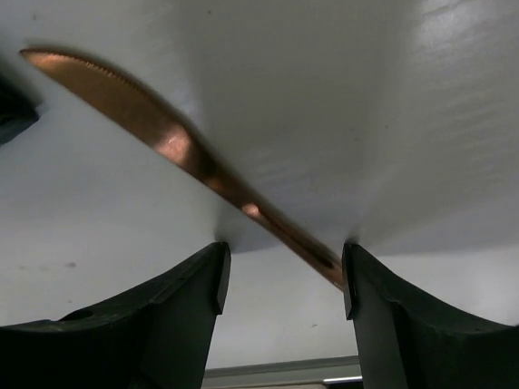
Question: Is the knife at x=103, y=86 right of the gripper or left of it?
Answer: left

